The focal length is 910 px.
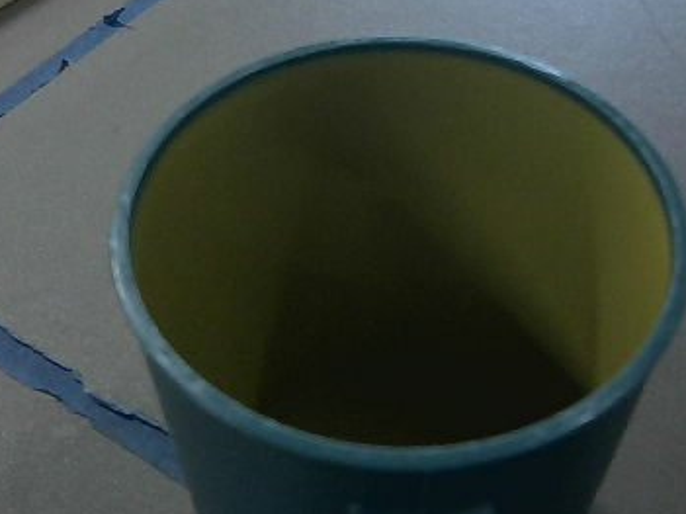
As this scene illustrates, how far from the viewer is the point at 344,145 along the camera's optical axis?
0.551ft

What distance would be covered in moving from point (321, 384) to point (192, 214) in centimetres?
6.5

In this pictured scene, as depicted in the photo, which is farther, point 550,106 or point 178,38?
point 178,38

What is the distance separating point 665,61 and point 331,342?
7.14 inches

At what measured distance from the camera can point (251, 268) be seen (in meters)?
0.17

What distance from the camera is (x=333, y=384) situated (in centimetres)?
20.6

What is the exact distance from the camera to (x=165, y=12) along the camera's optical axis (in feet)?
1.10

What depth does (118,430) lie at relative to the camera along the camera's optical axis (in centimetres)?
21.7

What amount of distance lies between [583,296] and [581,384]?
19 millimetres

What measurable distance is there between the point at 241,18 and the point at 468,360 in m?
0.19

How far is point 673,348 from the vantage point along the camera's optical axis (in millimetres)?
231

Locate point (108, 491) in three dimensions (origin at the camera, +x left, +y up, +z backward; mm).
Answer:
(52, -52, -207)

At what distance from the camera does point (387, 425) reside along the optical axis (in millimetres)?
209

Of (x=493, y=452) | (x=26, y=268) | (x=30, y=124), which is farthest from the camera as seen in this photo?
(x=30, y=124)

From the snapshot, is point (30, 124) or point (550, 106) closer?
point (550, 106)

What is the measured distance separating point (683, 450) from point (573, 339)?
6.2 centimetres

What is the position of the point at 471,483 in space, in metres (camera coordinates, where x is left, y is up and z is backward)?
(-0.015, -0.027, -0.111)

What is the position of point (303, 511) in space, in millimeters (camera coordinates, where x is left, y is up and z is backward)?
(5, -33, -120)

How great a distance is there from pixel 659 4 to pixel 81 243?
8.89 inches

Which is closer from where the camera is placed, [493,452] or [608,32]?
[493,452]

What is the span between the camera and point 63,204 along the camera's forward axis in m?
0.27

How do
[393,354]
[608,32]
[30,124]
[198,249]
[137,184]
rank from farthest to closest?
[608,32] → [30,124] → [393,354] → [198,249] → [137,184]

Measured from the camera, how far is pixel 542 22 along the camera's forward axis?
12.89 inches
